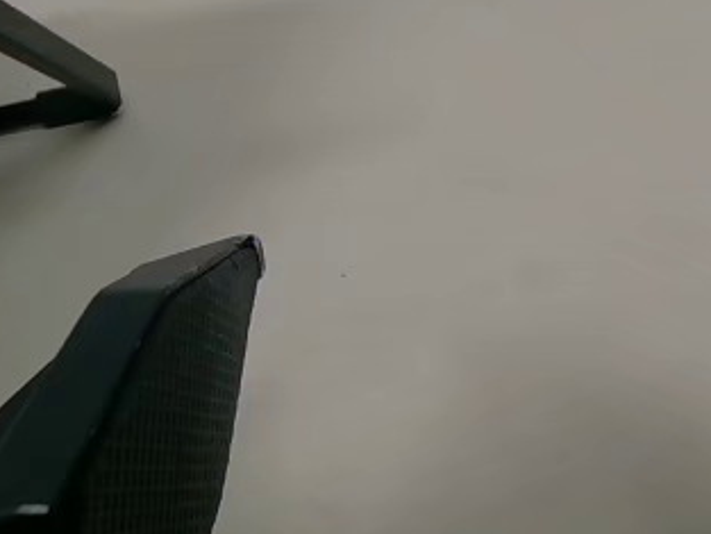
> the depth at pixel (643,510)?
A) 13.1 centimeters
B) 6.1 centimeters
A)
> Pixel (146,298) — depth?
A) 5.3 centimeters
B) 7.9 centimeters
B)
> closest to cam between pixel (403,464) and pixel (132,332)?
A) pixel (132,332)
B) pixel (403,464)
A)
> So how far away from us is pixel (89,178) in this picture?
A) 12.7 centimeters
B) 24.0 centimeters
B)
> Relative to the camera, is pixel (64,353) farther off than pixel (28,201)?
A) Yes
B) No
B)
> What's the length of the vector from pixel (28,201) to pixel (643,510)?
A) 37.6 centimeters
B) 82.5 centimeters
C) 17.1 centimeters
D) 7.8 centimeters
C)
